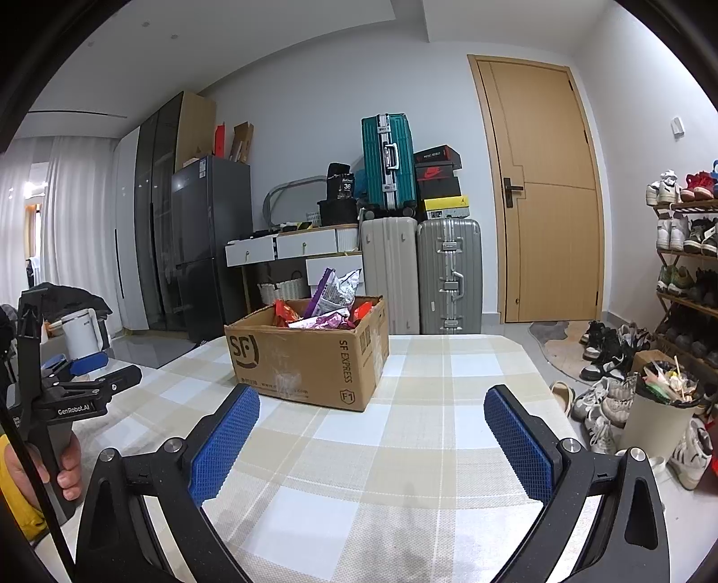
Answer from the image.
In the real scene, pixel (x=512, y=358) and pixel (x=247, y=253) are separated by 2.179 m, point to point.
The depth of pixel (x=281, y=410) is 0.391 m.
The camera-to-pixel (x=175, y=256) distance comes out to 2.438 m.
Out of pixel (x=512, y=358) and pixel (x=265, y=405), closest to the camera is pixel (x=265, y=405).
